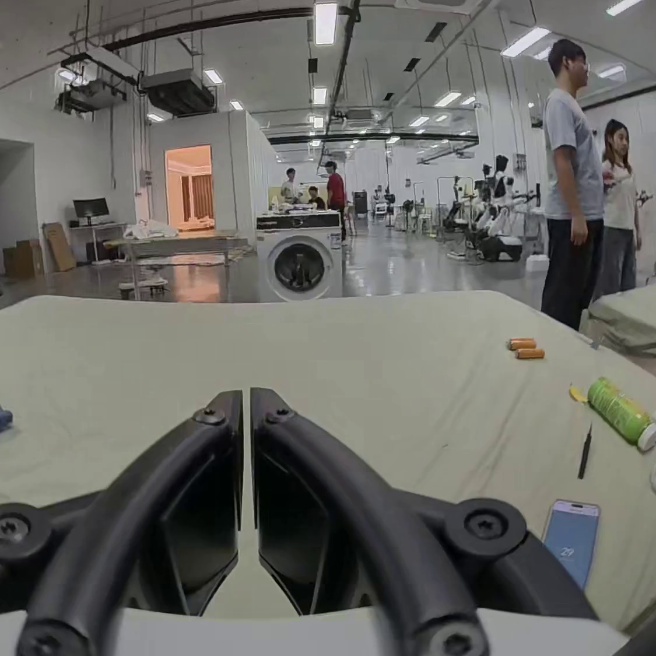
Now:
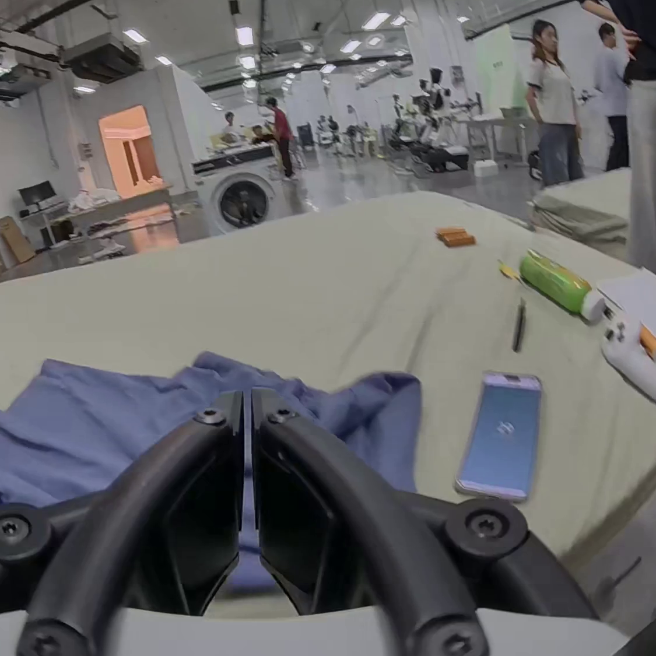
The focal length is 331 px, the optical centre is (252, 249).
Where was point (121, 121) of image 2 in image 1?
[186, 156]
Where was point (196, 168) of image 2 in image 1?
[259, 223]
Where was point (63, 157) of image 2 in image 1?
[123, 178]
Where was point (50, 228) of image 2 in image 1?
[96, 244]
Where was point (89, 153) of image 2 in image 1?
[149, 181]
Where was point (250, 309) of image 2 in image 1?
[322, 399]
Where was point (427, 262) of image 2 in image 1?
[494, 371]
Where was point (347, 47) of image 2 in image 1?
[416, 121]
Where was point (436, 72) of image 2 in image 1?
[502, 160]
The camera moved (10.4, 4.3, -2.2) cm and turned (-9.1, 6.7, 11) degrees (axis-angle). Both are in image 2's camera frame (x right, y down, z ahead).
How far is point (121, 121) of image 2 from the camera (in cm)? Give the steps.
In image 1: (186, 156)
Lens distortion: too large to triangulate
Depth ≈ 688.5 cm
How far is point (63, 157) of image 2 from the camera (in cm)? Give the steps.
In image 1: (123, 178)
Lens distortion: too large to triangulate
Depth ≈ 617.6 cm
